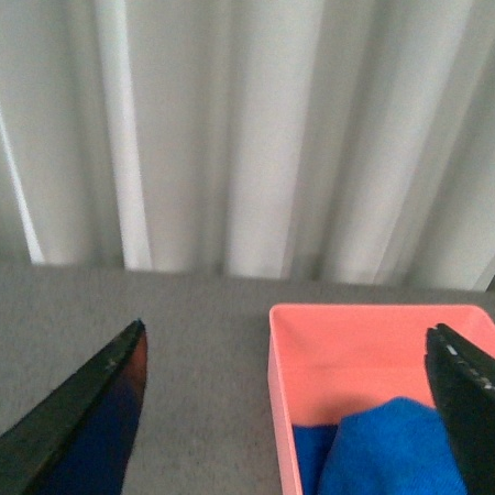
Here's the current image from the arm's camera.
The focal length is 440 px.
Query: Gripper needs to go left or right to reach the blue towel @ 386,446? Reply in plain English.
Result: In this image, the blue towel @ 386,446 sits on the gripper's right.
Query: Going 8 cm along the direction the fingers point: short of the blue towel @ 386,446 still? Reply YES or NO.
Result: YES
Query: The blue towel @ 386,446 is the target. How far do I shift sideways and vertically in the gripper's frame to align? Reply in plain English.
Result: The in-plane displacement from the gripper axis to the blue towel @ 386,446 amounts to 11.4 cm to the right and 27.2 cm down.
